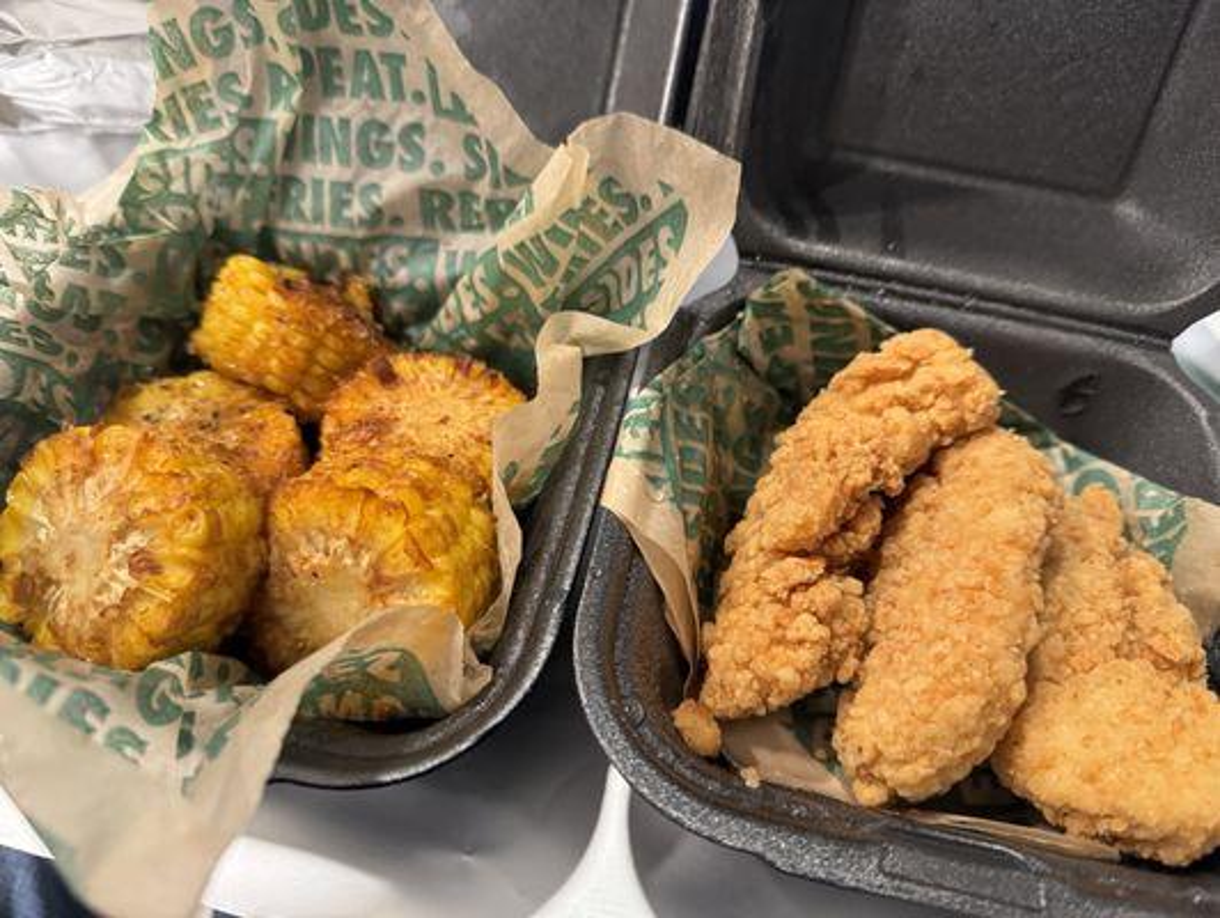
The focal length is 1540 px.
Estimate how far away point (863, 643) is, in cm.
35.7
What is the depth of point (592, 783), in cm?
36.7
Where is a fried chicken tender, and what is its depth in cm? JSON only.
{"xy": [833, 517], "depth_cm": 35.7}
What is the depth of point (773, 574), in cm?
35.2
